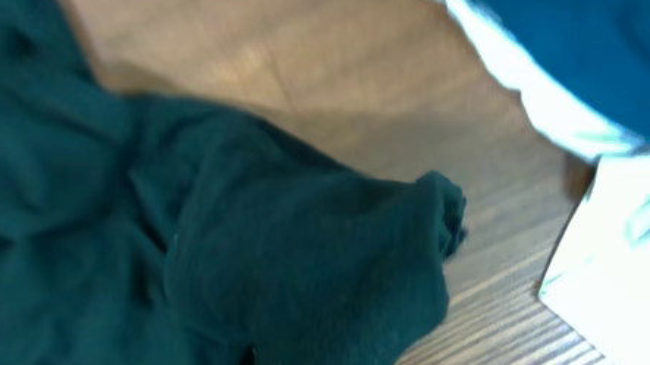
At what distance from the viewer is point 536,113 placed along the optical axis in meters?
0.318

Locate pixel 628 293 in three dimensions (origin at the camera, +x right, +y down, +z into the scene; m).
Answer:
(0.186, 0.068, 0.302)

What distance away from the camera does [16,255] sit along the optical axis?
316 mm

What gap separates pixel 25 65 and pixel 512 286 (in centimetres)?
37.2

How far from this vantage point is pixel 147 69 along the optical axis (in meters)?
0.340

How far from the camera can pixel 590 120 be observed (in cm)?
30.7

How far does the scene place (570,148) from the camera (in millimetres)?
315

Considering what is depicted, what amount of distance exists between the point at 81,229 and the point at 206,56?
151 mm

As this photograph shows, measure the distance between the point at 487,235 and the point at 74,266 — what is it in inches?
11.00

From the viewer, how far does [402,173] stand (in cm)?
32.2

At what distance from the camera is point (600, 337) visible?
30.0cm

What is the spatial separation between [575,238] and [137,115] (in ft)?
0.993

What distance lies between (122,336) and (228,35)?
22.1cm

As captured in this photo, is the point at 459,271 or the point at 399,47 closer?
the point at 459,271

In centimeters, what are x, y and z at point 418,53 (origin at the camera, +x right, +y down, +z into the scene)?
(6.4, -8.9, 33.4)

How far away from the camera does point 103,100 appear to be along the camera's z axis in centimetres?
32.7

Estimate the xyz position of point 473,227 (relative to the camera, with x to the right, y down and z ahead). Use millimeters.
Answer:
(95, 29, 314)

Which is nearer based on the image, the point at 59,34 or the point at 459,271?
the point at 459,271

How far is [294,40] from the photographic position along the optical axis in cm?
33.9

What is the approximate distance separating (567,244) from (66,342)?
0.333 meters
